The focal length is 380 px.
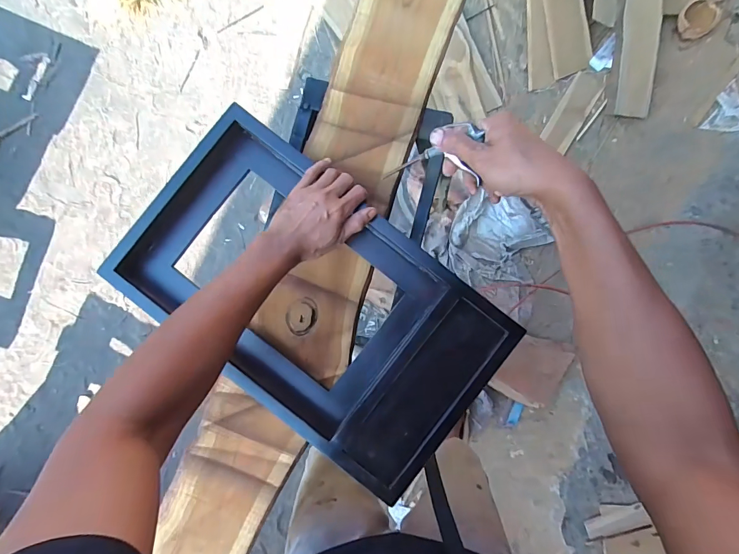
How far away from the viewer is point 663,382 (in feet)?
0.967

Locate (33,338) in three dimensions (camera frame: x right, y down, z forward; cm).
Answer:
(-120.9, 22.3, 135.7)

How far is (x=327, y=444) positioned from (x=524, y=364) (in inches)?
38.28

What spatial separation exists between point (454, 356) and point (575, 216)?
0.256 meters

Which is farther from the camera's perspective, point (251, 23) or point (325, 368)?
point (251, 23)

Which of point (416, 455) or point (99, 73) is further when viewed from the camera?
point (99, 73)

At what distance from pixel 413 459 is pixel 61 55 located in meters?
1.799

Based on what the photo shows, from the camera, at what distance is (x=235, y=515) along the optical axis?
0.564 metres

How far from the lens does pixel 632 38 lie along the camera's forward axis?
1187 millimetres

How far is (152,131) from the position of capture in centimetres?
137.2

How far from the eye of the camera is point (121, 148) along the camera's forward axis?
4.508 feet

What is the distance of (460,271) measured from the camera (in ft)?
4.326

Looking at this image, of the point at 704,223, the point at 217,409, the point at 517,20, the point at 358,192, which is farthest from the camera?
the point at 517,20

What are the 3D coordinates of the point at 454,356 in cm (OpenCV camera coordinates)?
(11.8, 11.0, 52.3)

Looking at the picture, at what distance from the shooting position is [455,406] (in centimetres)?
51.9

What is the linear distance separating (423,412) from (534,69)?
132.4cm

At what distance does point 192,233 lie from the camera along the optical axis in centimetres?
56.0

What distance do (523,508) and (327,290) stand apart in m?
1.136

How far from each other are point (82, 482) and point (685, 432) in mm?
423

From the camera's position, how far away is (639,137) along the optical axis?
1283 millimetres

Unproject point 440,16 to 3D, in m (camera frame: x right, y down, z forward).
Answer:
(0.109, -0.402, 0.582)

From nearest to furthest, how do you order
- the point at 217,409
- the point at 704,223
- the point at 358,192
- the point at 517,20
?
1. the point at 358,192
2. the point at 217,409
3. the point at 704,223
4. the point at 517,20

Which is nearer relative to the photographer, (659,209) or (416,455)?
(416,455)
